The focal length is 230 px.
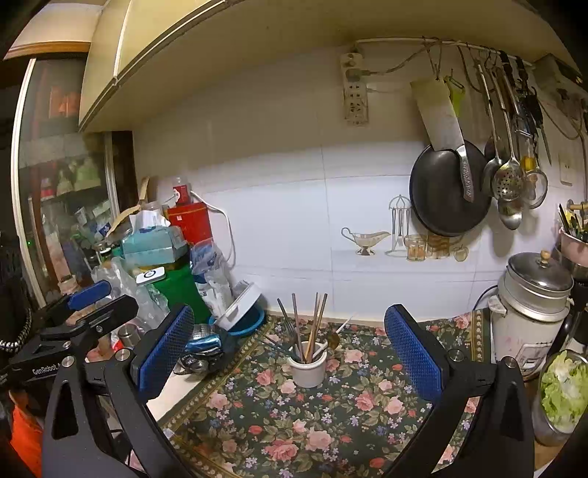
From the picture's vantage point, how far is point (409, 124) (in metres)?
0.45

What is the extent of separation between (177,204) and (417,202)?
73.9cm

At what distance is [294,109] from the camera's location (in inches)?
21.54

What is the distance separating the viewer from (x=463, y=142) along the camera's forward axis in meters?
0.34

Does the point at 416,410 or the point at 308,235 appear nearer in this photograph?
the point at 416,410

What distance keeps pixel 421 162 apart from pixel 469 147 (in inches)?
5.13

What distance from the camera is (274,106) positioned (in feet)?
1.85

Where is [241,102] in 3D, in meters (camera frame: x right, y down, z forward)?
(-0.140, -0.434, 0.593)

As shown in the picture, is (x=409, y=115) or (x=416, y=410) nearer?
(x=416, y=410)

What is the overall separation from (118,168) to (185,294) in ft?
2.37

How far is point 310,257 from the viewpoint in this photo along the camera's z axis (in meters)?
0.67

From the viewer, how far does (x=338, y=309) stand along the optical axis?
69.0cm

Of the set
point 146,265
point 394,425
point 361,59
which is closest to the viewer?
point 394,425

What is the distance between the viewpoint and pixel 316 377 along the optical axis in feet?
1.53

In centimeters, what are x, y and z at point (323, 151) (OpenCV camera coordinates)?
(9.5, -24.1, 56.0)

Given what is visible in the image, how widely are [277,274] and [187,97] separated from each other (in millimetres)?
731

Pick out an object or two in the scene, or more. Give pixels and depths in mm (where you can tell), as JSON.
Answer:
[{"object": "silver-lidded white rice cooker", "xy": [529, 312]}, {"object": "crumpled blue foil wrapper", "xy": [203, 344], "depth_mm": 589}, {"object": "black frying pan", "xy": [447, 191], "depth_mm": 403}, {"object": "blue bowl", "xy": [244, 322]}]

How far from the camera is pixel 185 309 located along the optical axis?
0.345ft
